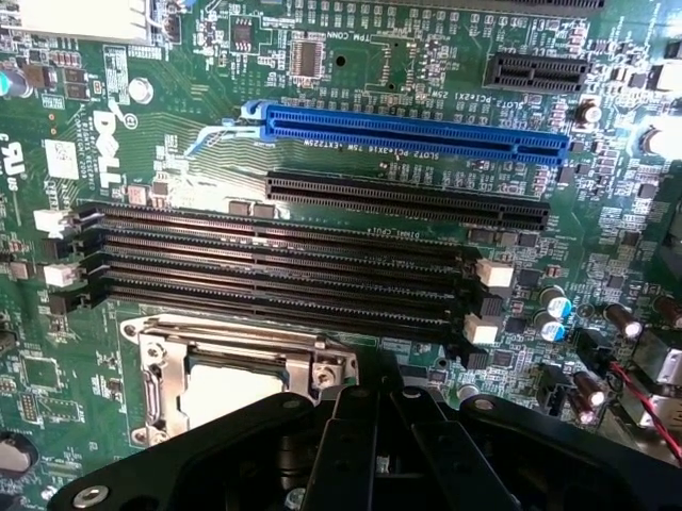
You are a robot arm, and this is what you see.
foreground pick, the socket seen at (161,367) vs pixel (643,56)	pixel (643,56)
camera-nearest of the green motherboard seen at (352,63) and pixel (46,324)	the green motherboard seen at (352,63)
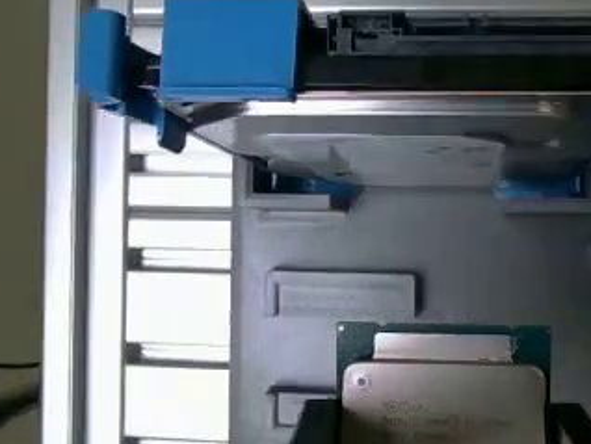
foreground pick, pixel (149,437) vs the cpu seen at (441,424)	the cpu seen at (441,424)
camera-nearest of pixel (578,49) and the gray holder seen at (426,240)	pixel (578,49)
